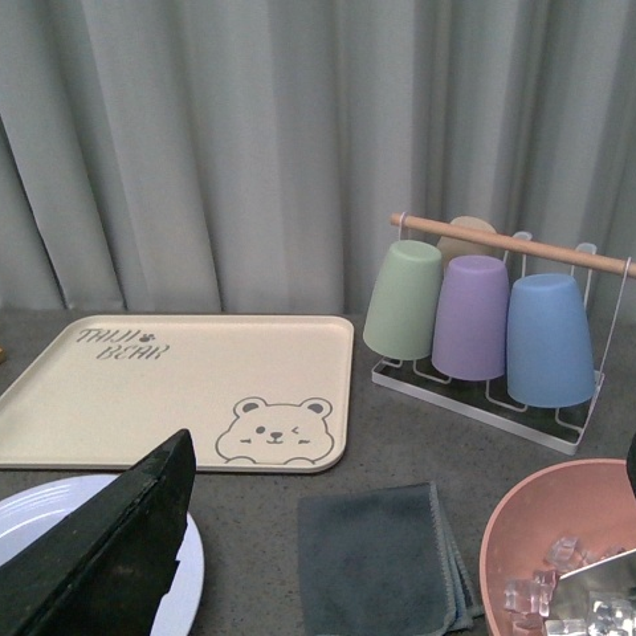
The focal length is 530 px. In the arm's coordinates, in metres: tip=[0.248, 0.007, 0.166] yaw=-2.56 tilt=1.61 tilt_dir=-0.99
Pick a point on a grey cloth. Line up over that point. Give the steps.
Grey cloth: at (384, 573)
Going straight down, the gripper lands: below the image
Offset right in the image ≈ 0.004 m
Offset up in the image ≈ 0.182 m
Image right, in the arm's axes = (cos(yaw), sin(yaw)) = (cos(-2.56), sin(-2.56)) = (-0.836, -0.549)
Image up, in the arm's axes = (-sin(yaw), cos(yaw)) = (0.549, -0.836)
Move = offset right × image right + offset up × image up = 0.004 × (-0.836, -0.549) + 0.182 × (0.549, -0.836) = (0.097, -0.154) m
Goal = tip + move = (0.248, 0.007) + (0.097, -0.154) = (0.345, -0.147) m
Distance to move = √(0.097² + (-0.154)²) = 0.182 m
Lined up before moving (within 0.02 m)? 0.182 ≥ 0.02, so no
